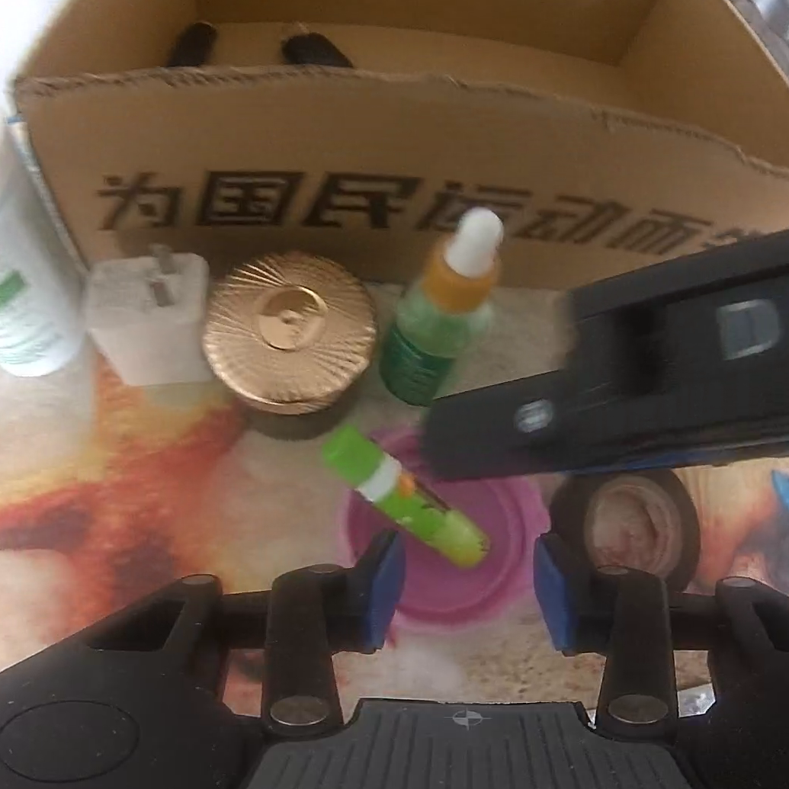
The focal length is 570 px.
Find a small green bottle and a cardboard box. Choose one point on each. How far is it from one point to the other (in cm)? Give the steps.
Small green bottle: pixel (440, 312), depth ~ 17.1 cm
Cardboard box: pixel (550, 68), depth ~ 33.8 cm
Gap across the image ~ 21.6 cm
Depth gap = 33.8 - 17.1 = 16.7 cm
Total distance = sqrt(gap across the image**2 + depth gap**2) = sqrt(21.6**2 + 16.7**2) = 27.3 cm
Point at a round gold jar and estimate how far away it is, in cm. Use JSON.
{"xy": [292, 333], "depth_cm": 17.7}
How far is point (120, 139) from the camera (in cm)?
13.7
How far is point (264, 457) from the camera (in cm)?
20.4
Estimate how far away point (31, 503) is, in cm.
17.1
